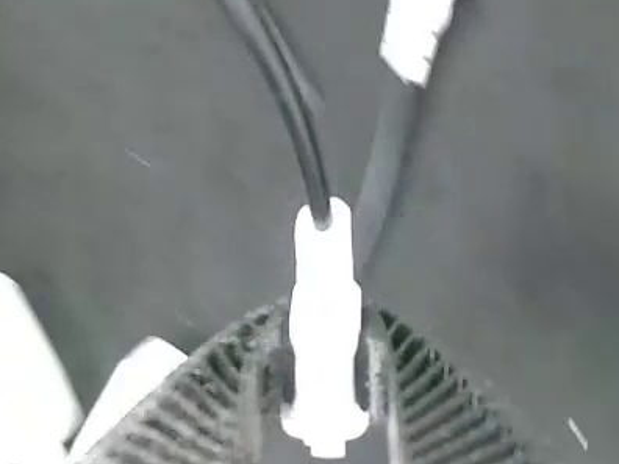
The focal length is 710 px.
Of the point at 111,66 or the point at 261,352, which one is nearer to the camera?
the point at 261,352

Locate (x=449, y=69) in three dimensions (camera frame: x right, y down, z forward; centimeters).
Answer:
(4.3, -5.0, 21.5)

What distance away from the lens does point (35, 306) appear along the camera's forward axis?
22.4cm

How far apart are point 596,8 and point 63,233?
17.7 centimetres

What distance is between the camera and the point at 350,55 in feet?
0.712

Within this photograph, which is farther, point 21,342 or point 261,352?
point 21,342

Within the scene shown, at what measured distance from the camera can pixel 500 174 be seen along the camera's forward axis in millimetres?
215

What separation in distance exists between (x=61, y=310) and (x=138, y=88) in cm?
7.1

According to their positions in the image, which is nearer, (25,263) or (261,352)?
(261,352)

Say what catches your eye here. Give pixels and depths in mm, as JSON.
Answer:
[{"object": "plug", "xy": [324, 291], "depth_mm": 127}]

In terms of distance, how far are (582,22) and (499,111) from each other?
3.7 cm

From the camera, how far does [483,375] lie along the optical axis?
0.709 feet

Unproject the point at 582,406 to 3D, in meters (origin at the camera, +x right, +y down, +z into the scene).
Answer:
(0.084, 0.054, 0.214)

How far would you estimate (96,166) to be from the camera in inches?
8.74

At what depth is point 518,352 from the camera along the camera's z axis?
21.5 cm

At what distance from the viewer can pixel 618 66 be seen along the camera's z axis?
0.212 metres

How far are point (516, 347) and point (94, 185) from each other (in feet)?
0.454

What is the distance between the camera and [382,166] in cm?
21.7
